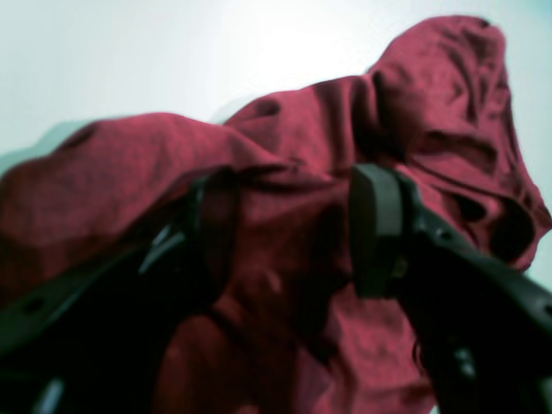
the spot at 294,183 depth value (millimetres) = 122
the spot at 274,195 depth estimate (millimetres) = 121
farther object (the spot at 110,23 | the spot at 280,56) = spot at 280,56
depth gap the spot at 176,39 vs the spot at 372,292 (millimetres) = 34
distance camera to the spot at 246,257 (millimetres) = 118
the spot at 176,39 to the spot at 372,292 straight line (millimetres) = 119
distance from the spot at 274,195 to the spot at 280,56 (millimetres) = 74
